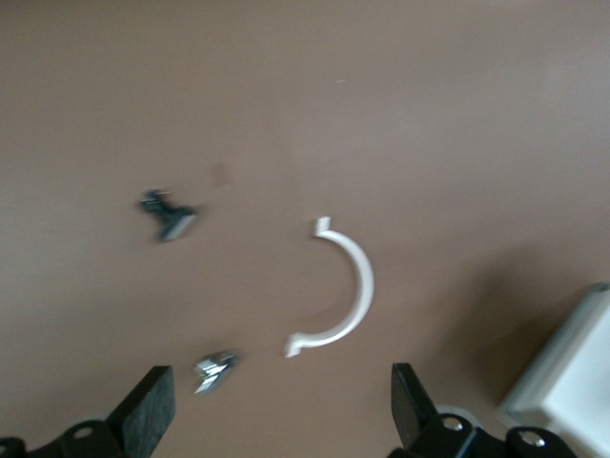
Prompt: Estimate how far from the lens the white curved clip at <299, 341> is. Report lengths in cm. Number only.
Response: 50.5

